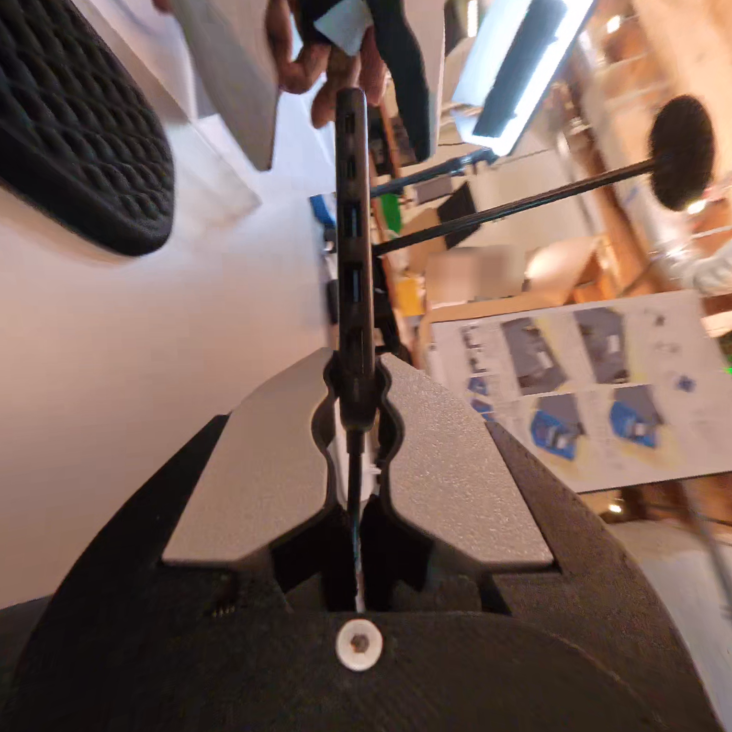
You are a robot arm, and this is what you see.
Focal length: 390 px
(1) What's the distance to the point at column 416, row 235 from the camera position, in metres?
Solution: 1.736 metres.
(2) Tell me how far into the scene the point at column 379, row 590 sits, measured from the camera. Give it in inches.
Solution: 12.4 inches.
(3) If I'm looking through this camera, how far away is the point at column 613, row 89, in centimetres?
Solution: 342.2 centimetres.
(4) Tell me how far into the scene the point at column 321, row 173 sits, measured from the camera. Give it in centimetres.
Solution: 82.5 centimetres.
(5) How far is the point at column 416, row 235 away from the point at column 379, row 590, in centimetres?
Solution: 162.5 centimetres.
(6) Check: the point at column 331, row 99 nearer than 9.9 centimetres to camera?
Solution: No.
